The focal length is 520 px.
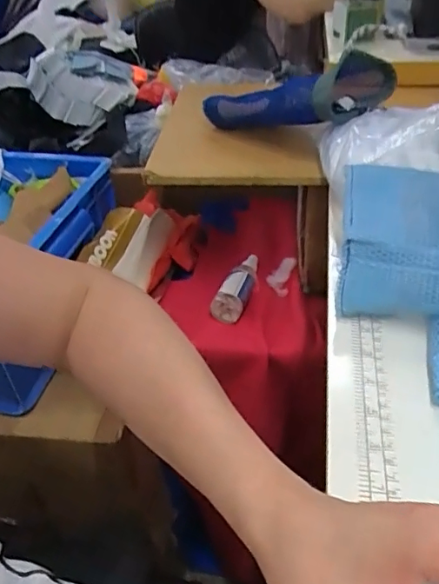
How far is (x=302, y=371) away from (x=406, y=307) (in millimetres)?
196

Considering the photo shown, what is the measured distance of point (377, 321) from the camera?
1.261 ft

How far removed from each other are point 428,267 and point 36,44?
97.3 cm

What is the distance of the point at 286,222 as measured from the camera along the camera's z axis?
803 mm

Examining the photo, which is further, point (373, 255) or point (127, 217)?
point (127, 217)

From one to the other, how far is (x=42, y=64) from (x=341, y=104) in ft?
2.086

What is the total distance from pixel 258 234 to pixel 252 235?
1.2cm

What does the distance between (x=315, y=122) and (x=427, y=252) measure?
0.901 feet

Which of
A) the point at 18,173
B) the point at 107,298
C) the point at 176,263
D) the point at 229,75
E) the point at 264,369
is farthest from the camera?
the point at 229,75

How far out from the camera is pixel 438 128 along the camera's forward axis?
44.3 cm

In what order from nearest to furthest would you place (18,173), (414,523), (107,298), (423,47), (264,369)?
(414,523) < (107,298) < (264,369) < (18,173) < (423,47)

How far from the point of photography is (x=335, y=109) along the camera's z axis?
562 mm

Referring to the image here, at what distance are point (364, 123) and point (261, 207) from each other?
0.327 m

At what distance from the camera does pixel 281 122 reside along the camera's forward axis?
63.9 cm

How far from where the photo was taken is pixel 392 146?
460 millimetres

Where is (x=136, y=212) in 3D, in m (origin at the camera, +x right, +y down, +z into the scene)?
(-0.122, -0.118, 0.778)

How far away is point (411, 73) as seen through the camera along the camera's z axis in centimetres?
81.8

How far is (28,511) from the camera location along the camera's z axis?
70.0cm

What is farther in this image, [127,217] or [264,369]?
[127,217]

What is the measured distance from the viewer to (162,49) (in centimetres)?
137.2

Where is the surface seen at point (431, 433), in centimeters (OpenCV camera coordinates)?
(14.6, 9.7, 35.4)

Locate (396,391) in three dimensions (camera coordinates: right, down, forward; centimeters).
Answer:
(12.7, 7.1, 37.0)

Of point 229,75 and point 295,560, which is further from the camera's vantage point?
point 229,75
